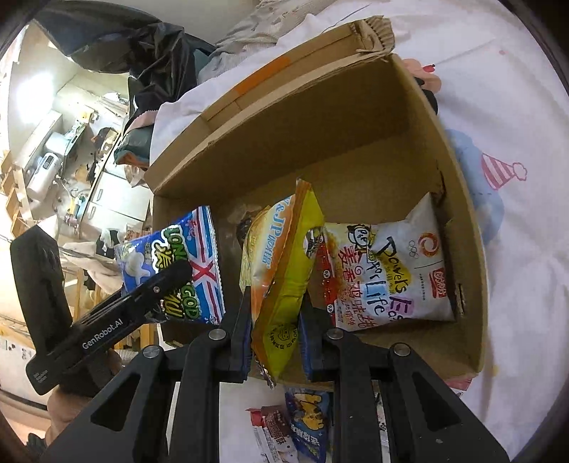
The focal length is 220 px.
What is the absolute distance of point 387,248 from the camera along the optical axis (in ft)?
0.49

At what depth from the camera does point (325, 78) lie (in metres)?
0.11

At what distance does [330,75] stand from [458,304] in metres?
0.17

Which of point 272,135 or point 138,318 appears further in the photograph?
point 272,135

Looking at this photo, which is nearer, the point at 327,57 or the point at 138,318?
the point at 138,318

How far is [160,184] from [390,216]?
0.24 m

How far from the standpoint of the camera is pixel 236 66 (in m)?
0.58

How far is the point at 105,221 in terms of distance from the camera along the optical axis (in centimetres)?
185.7

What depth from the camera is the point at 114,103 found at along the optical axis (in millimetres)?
1927

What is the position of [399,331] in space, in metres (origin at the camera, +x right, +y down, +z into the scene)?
(0.093, 0.079, 0.145)

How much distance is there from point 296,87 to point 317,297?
0.18 m

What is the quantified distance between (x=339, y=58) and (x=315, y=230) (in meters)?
0.27

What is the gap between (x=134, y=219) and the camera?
7.161 feet

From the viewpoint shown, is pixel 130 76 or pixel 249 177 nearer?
pixel 249 177

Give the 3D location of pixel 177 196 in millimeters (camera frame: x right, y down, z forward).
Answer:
(-133, -45, 249)

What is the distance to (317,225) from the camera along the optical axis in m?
0.10

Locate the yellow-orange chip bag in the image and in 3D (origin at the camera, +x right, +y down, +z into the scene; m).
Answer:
[280, 259], at (-0.001, 0.012, 0.090)

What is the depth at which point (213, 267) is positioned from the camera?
0.552 ft
